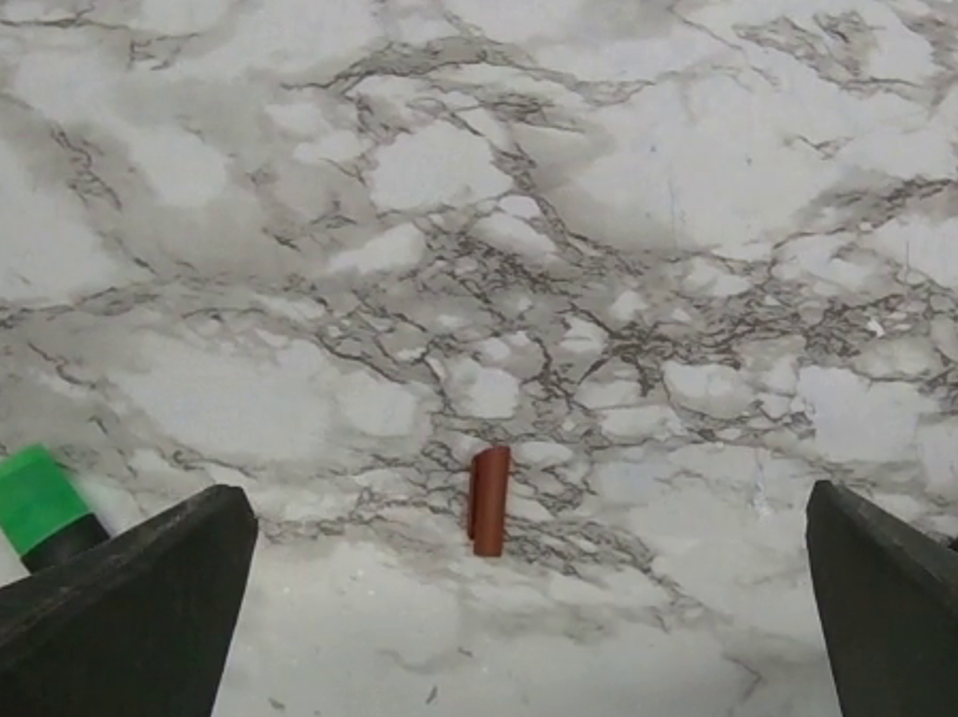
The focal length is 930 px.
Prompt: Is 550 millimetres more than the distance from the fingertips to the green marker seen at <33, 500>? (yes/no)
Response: yes

